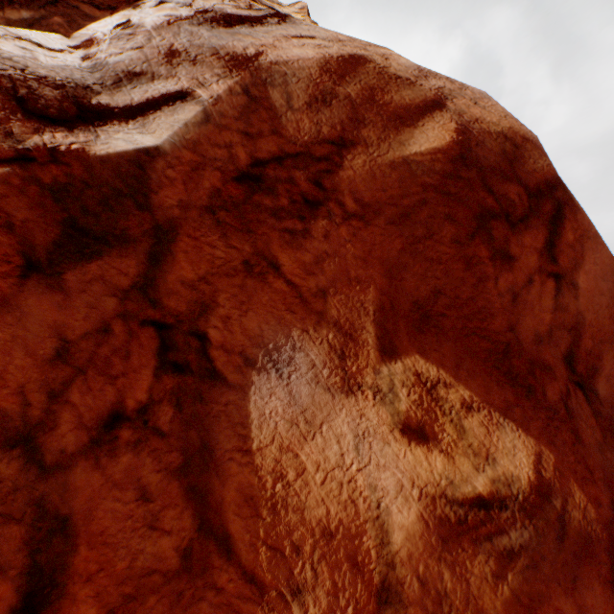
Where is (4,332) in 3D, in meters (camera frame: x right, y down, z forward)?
(-2.11, 0.18, 2.14)

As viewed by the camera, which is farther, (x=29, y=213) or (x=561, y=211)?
(x=561, y=211)

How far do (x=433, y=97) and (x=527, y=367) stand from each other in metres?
4.00

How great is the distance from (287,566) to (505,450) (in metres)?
2.43

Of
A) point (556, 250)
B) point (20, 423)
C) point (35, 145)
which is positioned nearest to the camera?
point (20, 423)

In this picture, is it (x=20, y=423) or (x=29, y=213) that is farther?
(x=29, y=213)

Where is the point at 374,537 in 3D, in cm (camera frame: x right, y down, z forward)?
(55, 187, 248)

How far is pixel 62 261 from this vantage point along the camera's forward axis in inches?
98.7

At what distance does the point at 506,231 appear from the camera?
13.4ft

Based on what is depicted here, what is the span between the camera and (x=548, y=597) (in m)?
2.76

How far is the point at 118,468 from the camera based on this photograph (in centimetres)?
215

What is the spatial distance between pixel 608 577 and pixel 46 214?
6.27 meters

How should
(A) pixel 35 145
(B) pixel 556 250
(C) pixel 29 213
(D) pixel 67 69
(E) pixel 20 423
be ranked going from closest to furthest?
(E) pixel 20 423
(C) pixel 29 213
(A) pixel 35 145
(D) pixel 67 69
(B) pixel 556 250

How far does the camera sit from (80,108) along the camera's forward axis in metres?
3.29

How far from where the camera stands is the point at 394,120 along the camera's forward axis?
415cm

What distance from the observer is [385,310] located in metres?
3.53

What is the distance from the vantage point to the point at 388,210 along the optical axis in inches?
150

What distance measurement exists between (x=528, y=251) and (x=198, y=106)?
4578 millimetres

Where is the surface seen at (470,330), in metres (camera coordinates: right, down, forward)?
(2.02, 0.29, 3.79)

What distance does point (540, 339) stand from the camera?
13.2 feet

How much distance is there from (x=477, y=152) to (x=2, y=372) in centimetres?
552

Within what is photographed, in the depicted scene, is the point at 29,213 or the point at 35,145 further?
the point at 35,145

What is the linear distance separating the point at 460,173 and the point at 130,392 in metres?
4.52
